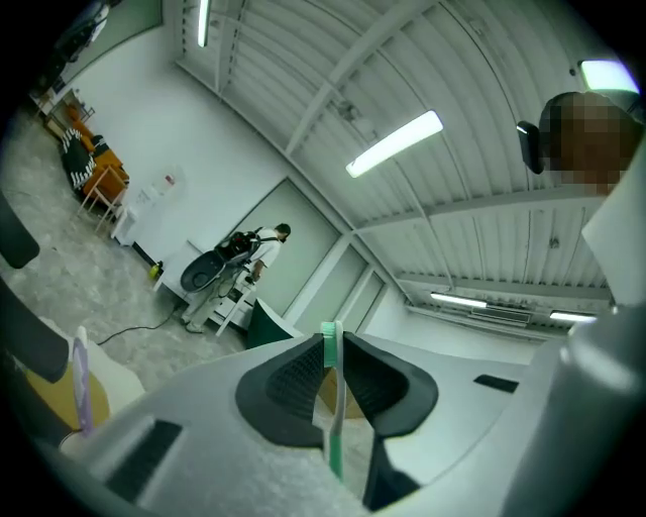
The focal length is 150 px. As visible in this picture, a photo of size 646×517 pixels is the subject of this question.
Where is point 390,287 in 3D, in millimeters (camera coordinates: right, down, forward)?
(1633, 755, 3869)

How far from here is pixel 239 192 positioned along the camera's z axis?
2145 mm

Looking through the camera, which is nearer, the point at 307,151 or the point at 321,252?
the point at 307,151

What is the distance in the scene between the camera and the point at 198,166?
1.73 m

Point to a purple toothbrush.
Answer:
[81,389]

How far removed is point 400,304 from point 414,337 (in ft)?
3.51

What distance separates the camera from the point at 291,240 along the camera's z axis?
2.69m

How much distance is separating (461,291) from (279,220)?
4028mm

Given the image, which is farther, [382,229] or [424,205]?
[382,229]

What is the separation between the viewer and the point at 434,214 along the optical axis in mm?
1695

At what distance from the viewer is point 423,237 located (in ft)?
7.68

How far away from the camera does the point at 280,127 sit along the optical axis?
2.04m

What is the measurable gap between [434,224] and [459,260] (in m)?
0.87

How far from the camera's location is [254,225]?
2.35 metres

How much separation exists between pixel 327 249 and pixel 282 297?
4.195 ft

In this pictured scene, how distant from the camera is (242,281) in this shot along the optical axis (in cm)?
173.9

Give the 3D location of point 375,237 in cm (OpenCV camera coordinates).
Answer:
(101.8, -45.7, 319.1)

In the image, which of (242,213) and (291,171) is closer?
(242,213)
